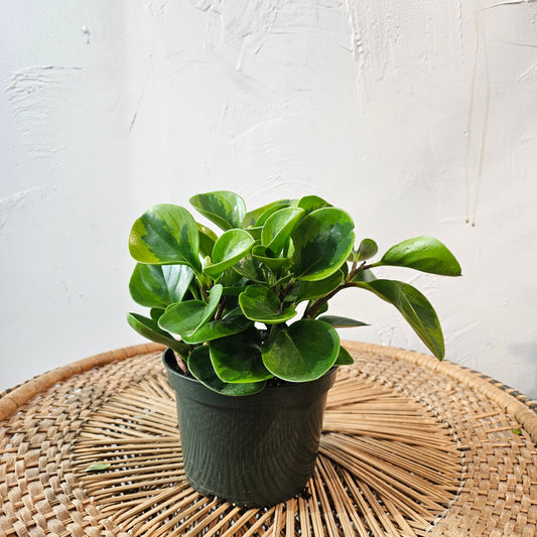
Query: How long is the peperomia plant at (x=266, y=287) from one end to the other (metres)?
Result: 0.28 m
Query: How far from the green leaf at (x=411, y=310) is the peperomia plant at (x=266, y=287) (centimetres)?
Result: 12 cm
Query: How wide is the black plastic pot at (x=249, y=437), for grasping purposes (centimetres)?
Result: 12 cm
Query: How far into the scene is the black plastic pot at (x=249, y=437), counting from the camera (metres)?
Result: 0.65 m
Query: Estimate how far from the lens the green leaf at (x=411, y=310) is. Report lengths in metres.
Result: 0.62 m
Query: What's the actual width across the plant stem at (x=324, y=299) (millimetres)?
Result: 7 mm
